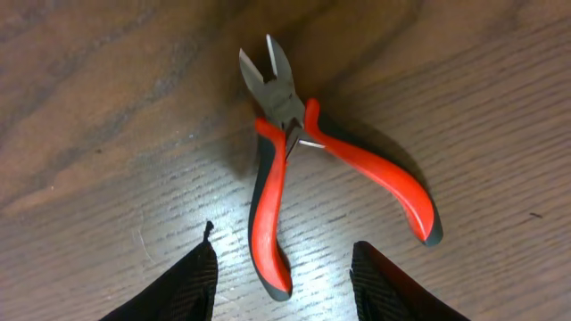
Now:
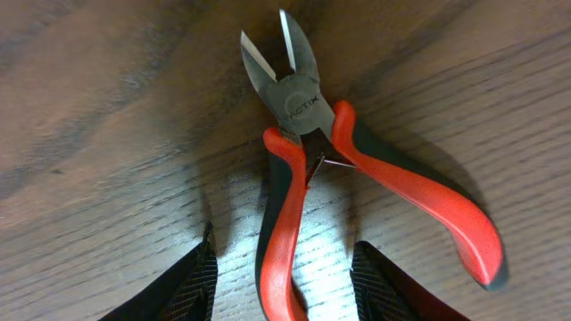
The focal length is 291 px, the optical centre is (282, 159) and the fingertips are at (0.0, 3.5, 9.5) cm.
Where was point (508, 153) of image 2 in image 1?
[438, 140]
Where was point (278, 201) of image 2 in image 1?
[265, 174]
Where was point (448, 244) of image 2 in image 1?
[399, 213]
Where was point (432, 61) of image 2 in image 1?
[377, 72]
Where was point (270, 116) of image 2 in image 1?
[260, 109]
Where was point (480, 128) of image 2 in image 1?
[416, 121]
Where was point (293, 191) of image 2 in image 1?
[276, 165]
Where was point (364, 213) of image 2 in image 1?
[332, 186]
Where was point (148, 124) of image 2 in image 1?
[171, 115]
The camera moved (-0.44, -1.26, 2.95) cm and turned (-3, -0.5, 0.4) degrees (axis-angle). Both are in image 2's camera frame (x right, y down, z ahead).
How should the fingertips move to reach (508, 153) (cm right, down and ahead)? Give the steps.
Match in image 1: (438, 140)
Lens distortion: small
Corrected for the turn = (438, 140) rotated by (3, 0.5, -0.4) degrees = (442, 123)
Parallax in x = 442 − 508 = -66 px
Pixels from centre = 442 − 282 = 160 px
Depth = (focal length × move right − pixels from centre × move ahead) ÷ parallax = (291 × (-0.44) − 160 × 2.95) ÷ (-66) = (-128.04 − 472) ÷ (-66) = -600.04 ÷ (-66) = 9.1 cm
Right of the camera = (x − centre x) × depth ÷ focal length = (508 − 282) × 9.1 ÷ 291 = 7.1 cm
Down from the camera = (y − centre y) × depth ÷ focal length = (153 − 159) × 9.1 ÷ 291 = -0.2 cm
From the fingertips = (right, down, depth) − fingertips = (7.1, -0.2, 9.1) − (0.0, 3.5, 9.5) = (7.1, -3.7, -0.4) cm
Is that point where the fingertips would close? no
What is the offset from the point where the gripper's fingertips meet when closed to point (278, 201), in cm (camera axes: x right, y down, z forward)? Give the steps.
Match in image 1: (265, 174)
Lens distortion: small
Corrected for the turn = (265, 174) rotated by (3, 0.5, -0.4) degrees = (268, 159)
Parallax in y = 159 − 201 = -42 px
Pixels from centre = 159 − 159 = 0 px
Depth = (focal length × move down − pixels from centre × move ahead) ÷ parallax = (291 × (-1.26) − 0 × 2.95) ÷ (-42) = (-366.66 − 0) ÷ (-42) = -366.66 ÷ (-42) = 8.7 cm
Right of the camera = (x − centre x) × depth ÷ focal length = (278 − 282) × 8.7 ÷ 291 = -0.1 cm
Down from the camera = (y − centre y) × depth ÷ focal length = (201 − 159) × 8.7 ÷ 291 = 1.3 cm
From the fingertips = (right, down, depth) − fingertips = (-0.1, 1.3, 8.7) − (0.0, 3.5, 9.5) = (-0.1, -2.2, -0.8) cm
Is that point where the fingertips would close? no
